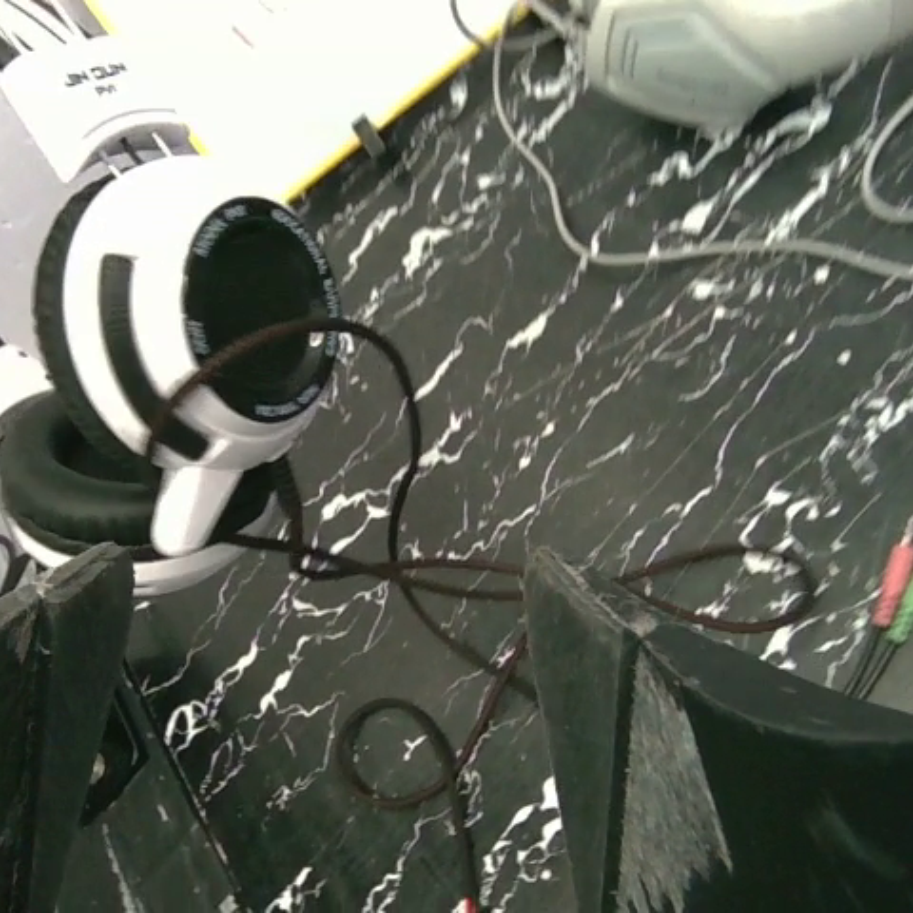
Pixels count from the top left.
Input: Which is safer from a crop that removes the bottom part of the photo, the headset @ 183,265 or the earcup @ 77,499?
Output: The headset
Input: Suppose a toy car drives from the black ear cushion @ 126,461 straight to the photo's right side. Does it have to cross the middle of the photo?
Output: Yes
